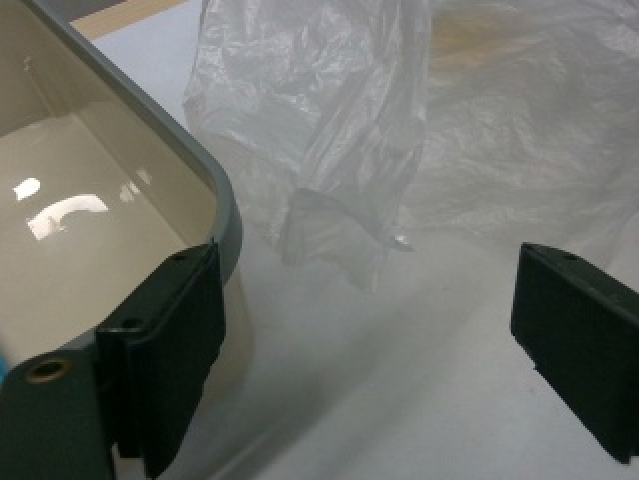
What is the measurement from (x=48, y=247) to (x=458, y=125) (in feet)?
0.818

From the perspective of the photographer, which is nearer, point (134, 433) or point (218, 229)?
point (134, 433)

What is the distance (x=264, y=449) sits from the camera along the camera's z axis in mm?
171

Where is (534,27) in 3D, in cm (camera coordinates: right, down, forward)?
(17.1, -16.9, 33.7)

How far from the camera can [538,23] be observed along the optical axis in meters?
0.341

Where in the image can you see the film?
(342, 241)

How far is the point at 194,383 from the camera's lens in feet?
0.263

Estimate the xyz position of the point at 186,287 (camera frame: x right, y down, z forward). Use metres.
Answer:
(-0.024, 0.008, 0.079)

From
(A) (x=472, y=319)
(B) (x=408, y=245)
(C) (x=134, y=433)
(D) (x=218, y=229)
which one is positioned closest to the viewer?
(C) (x=134, y=433)

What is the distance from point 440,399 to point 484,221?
0.100m

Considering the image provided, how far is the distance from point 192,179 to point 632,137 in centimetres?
26.4

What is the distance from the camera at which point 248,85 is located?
0.207 metres

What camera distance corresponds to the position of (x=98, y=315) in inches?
8.14

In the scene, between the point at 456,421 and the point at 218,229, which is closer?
the point at 218,229

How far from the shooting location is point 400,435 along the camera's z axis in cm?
17.0

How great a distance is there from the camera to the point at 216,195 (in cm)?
13.4

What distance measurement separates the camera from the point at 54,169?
0.270 m

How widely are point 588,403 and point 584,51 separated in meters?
0.323
